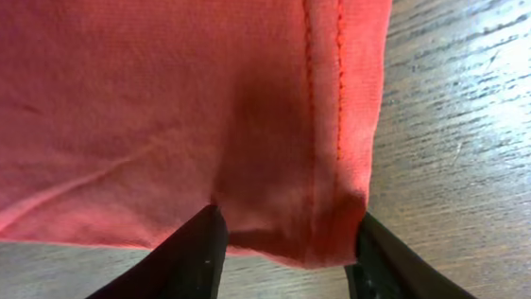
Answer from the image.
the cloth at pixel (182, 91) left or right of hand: left
